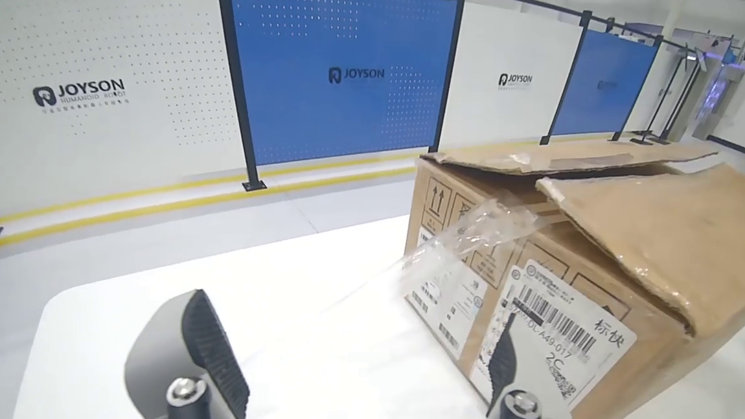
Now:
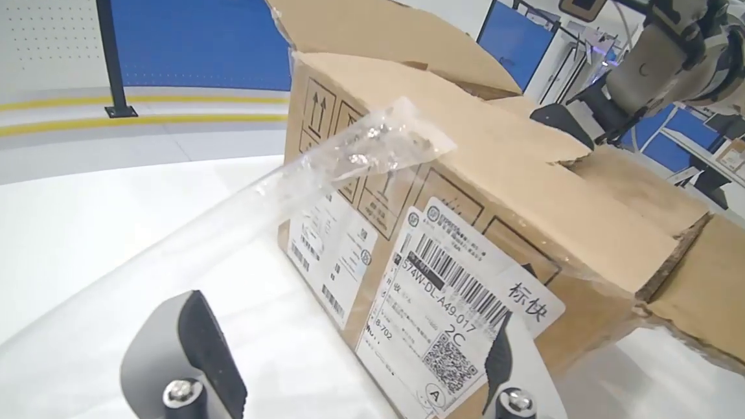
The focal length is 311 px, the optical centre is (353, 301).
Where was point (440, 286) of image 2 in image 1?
[540, 323]
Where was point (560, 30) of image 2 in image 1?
[664, 43]
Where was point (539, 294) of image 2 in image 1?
[617, 327]
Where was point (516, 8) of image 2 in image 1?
[610, 31]
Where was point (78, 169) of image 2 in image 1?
[224, 233]
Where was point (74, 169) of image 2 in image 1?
[221, 234]
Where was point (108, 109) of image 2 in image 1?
[245, 184]
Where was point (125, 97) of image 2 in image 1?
[257, 173]
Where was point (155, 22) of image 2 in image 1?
[279, 112]
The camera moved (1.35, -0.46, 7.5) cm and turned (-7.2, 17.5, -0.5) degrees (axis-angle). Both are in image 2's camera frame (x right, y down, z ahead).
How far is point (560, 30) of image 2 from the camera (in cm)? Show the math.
Match in image 1: (664, 43)
Lens distortion: too large to triangulate
Depth ≈ 321.2 cm
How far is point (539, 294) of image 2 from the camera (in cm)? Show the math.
Match in image 1: (617, 327)
Lens distortion: too large to triangulate
Depth ≈ 11.8 cm
